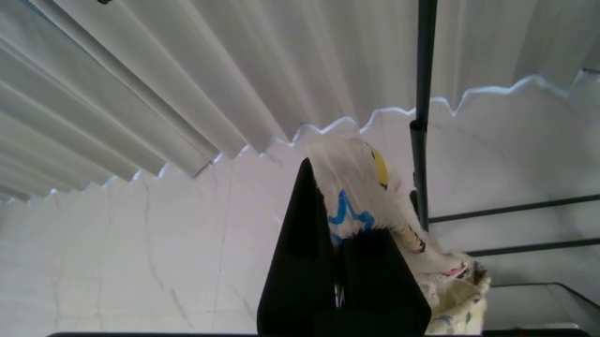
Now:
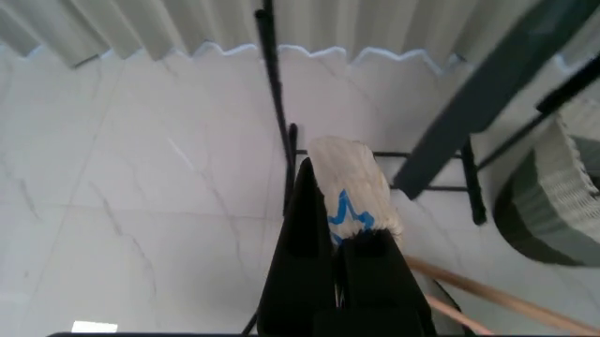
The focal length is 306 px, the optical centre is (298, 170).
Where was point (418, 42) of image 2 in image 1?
[532, 65]
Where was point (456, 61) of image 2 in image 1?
[583, 76]
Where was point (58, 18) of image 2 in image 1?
[180, 140]
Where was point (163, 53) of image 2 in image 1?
[265, 145]
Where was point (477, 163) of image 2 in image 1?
out of view
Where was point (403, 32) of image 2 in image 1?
[511, 65]
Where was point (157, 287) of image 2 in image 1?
out of view
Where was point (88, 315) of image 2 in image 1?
out of view
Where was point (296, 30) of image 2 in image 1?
[390, 91]
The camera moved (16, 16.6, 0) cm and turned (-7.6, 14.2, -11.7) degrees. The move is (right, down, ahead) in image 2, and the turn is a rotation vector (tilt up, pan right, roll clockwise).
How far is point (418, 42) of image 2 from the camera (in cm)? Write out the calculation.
Match in image 1: (532, 65)
Lens distortion: small
Without the rotation = (532, 65) rotated by (7.6, -14.2, 11.7) degrees = (454, 75)
Parallax in x = 454 − 418 = 36 px
Pixels from centre = 454 − 298 = 156 px
Depth = (focal length × move right − pixels from centre × move ahead) / parallax = (306 × 16 − 156 × 0) / 36 = (4896 − 0) / 36 = 4896 / 36 = 136.0 cm
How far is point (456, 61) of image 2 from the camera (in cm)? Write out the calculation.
Match in image 1: (583, 76)
Lens distortion: small
Without the rotation = (583, 76) rotated by (7.6, -14.2, 11.7) degrees = (487, 96)
Parallax in y = 96 − 61 = 35 px
Pixels from centre = 96 − 170 = -74 px
Depth = (focal length × move down − pixels from centre × move ahead) / parallax = (306 × 16.6 − (-74) × 0) / 35 = (5079.6 − 0) / 35 = 5079.6 / 35 = 145.1 cm
